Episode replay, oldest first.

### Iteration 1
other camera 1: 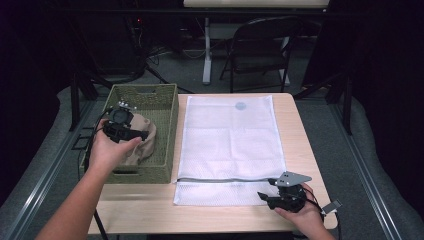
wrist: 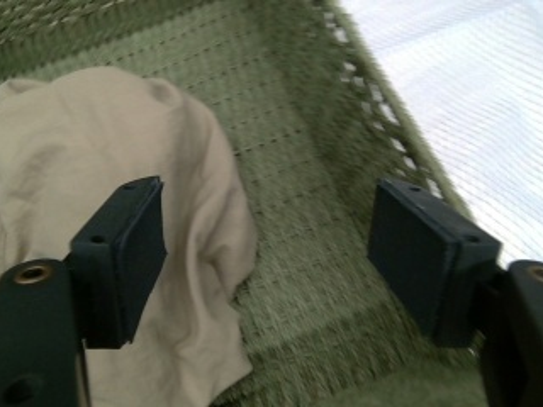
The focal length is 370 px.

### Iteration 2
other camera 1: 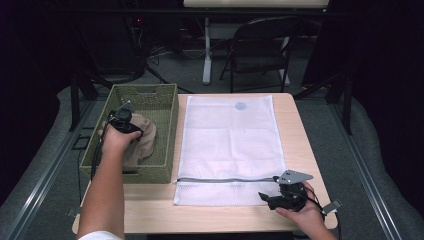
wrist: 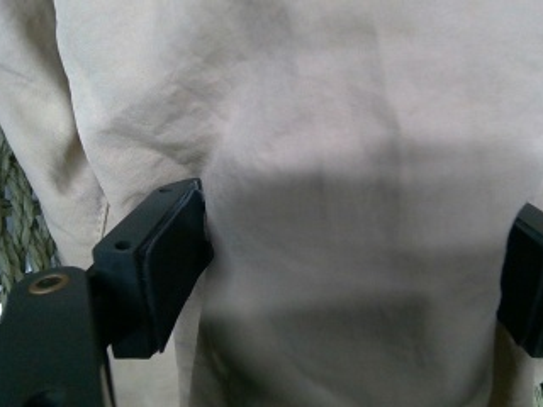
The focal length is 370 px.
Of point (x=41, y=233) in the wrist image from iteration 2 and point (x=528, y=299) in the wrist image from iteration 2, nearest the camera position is point (x=528, y=299) in the wrist image from iteration 2.
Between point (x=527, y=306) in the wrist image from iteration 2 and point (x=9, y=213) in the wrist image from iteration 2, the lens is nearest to point (x=527, y=306) in the wrist image from iteration 2.

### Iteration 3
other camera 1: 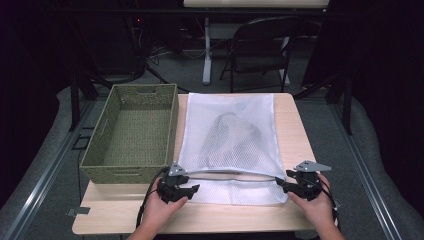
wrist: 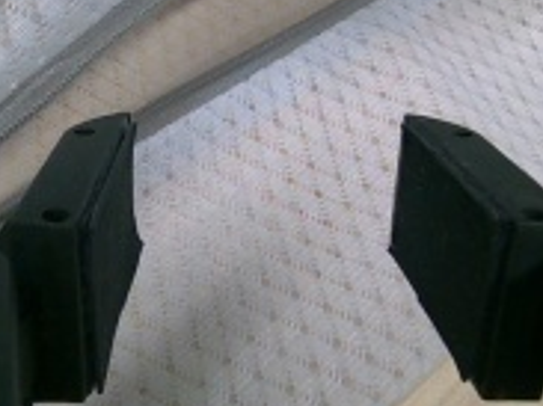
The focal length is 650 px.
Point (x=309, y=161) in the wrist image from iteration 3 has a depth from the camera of 0.156 meters.
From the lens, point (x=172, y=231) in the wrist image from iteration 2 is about 0.082 meters away.
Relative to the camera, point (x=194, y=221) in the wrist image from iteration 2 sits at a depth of 0.092 meters.
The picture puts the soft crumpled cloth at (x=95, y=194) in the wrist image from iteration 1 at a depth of 0.201 meters.
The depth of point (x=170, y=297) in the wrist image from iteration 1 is 0.206 meters.
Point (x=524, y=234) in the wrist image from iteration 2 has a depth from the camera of 0.072 meters.
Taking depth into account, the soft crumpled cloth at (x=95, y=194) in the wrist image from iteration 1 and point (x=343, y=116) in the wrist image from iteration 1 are 0.154 meters apart.
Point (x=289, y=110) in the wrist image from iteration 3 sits 0.160 meters from the camera.
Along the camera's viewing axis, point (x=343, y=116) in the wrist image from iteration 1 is 0.230 meters out.
